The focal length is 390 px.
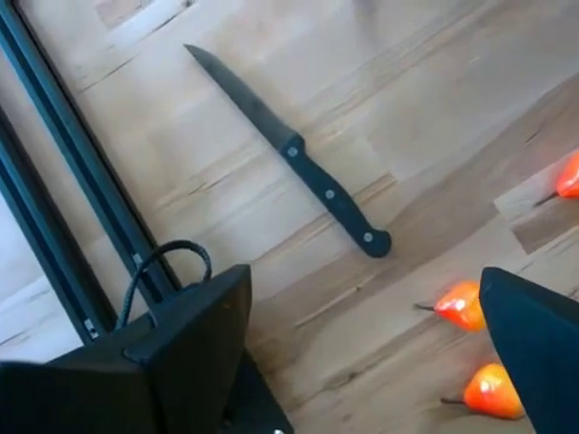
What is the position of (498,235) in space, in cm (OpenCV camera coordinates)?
(14.6, 1.3, 25.9)

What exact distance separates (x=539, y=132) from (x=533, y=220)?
0.204 ft

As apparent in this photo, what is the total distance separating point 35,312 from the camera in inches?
12.15

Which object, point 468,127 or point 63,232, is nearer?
point 468,127

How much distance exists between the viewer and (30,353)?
0.311 meters

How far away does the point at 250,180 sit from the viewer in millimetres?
291

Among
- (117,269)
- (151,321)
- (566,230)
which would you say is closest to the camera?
(151,321)

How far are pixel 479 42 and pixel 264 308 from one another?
24.5 centimetres

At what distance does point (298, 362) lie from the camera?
0.915ft

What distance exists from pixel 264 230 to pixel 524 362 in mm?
219

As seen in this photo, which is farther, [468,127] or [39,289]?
[39,289]

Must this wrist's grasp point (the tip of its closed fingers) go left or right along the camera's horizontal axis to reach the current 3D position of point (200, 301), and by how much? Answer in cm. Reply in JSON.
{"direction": "left", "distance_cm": 3.9}

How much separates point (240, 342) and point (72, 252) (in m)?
0.244

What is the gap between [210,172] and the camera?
296 mm

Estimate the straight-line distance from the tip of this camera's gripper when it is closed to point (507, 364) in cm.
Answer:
4.0

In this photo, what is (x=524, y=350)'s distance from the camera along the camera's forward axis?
80mm

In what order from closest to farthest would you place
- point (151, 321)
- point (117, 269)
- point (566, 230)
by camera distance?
point (151, 321), point (566, 230), point (117, 269)

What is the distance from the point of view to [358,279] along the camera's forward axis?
0.900ft

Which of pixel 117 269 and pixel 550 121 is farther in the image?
pixel 117 269

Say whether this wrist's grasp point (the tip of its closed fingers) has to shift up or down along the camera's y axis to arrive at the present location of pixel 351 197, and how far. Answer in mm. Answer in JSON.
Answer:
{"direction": "up", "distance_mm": 34}

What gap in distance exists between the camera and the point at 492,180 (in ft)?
0.857

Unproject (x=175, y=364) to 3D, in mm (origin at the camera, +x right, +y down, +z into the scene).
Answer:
(-19, 25, 68)

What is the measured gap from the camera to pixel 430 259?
0.266m

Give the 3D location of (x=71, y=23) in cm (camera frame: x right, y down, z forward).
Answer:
(-16.8, -15.0, 31.9)

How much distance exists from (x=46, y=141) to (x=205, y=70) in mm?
131

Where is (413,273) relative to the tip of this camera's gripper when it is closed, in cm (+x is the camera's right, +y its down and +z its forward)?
(6.6, 1.9, 16.0)

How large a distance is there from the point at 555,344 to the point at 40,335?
34.2 centimetres
